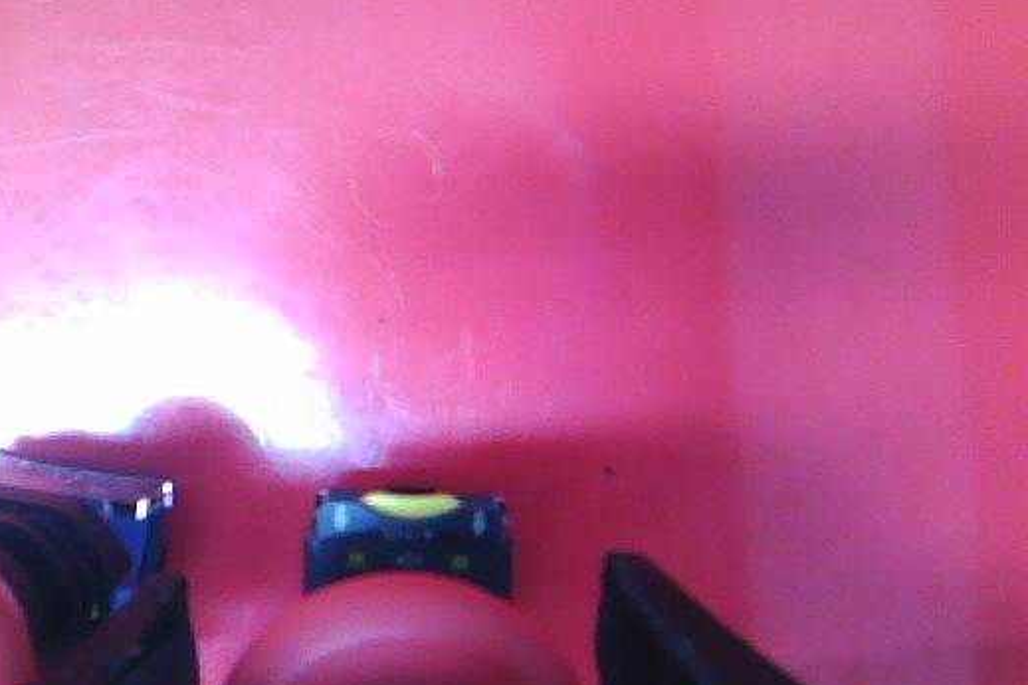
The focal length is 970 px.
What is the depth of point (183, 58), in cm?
16.3
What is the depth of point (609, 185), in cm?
16.3
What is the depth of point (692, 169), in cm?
16.3
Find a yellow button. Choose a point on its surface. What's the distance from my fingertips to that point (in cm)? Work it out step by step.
Where the fingertips would meet: at (413, 640), depth ≈ 11.7 cm
Yellow button: at (391, 503), depth ≈ 14.3 cm
Forward = object depth - fingertip depth = 14.3 - 11.7 = 2.6 cm
Right of the fingertips ≈ -0.3 cm
Down from the fingertips ≈ -1.3 cm
Straight-line distance = sqrt(forward^2 + right^2 + down^2) = sqrt(2.6^2 + (-0.3)^2 + (-1.3)^2) = 2.9 cm
